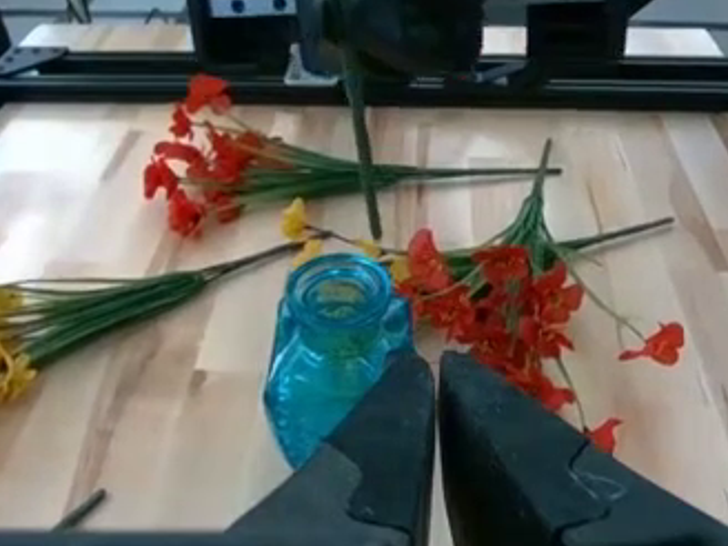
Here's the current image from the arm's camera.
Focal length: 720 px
| which farther the surface at (706, 358) vs the surface at (43, 238) | the surface at (43, 238) |
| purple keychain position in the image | can't see any purple keychain |
| 3D dist the surface at (298, 373) to the blue vase at pixel (329, 349) | 19 mm |
| true distance the surface at (449, 271) to the surface at (61, 29) | 594 mm |
